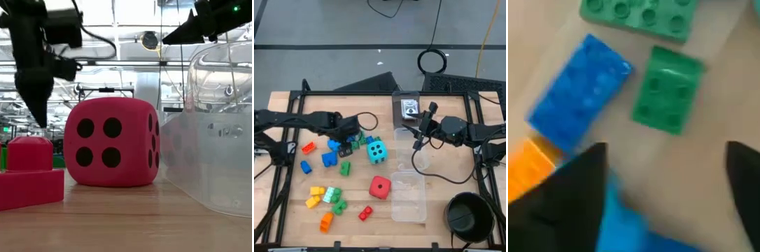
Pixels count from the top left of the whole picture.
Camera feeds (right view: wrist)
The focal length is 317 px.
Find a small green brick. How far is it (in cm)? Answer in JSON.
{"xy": [664, 88], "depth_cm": 18.1}
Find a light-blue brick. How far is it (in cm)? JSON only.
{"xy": [628, 235], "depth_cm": 18.5}
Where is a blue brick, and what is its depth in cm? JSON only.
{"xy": [579, 94], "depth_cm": 18.2}
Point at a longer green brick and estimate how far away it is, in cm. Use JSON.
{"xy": [640, 4], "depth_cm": 17.8}
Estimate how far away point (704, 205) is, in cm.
20.2
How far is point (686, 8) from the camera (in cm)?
17.6
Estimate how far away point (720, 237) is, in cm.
20.3
